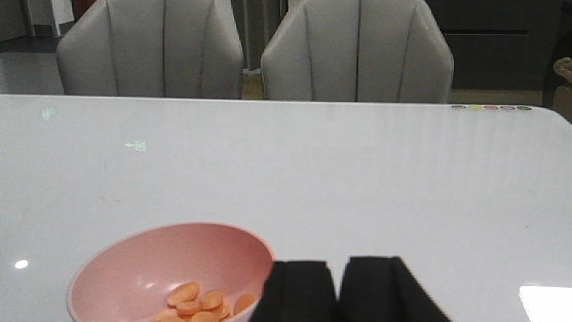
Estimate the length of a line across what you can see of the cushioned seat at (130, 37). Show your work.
Real size ≈ 41.4 cm
Edges: (64, 36), (239, 39)
Size in the image = √((239 - 64)² + (39 - 36)²) = 175 px
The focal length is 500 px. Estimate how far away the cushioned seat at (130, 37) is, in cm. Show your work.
Distance from the camera = focal length × real size / size in the image = 500 × 41.4 / 175 = 118.3 cm
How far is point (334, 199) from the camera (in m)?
0.57
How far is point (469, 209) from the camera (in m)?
0.55
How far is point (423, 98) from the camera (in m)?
1.20
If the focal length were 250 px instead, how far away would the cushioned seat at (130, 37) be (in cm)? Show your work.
Distance from the camera = focal length × real size / size in the image = 250 × 41.4 / 175 = 59.1 cm
